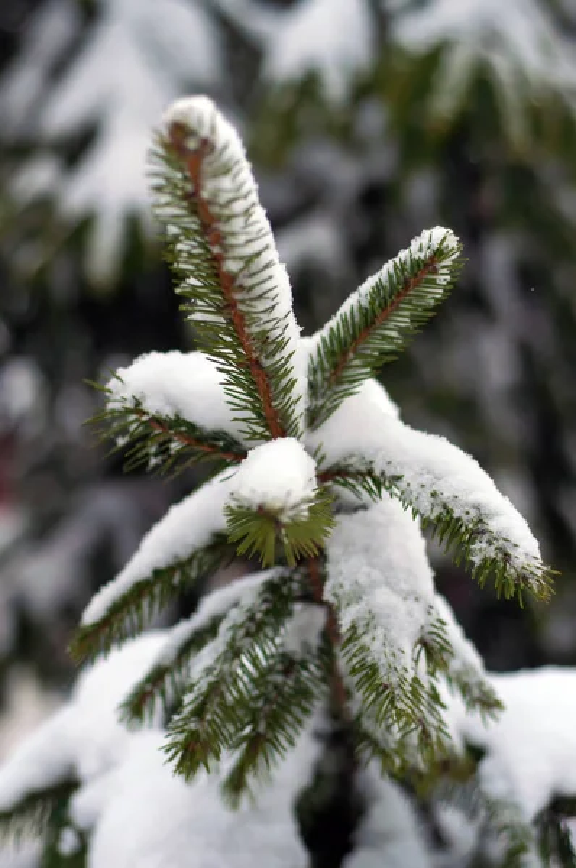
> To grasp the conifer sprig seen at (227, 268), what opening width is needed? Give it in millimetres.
39
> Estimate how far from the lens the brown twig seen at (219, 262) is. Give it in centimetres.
44.6
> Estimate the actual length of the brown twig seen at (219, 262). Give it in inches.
4.8
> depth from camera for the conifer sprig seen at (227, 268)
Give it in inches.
17.7
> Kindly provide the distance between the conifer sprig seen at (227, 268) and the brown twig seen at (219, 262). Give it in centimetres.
0.5
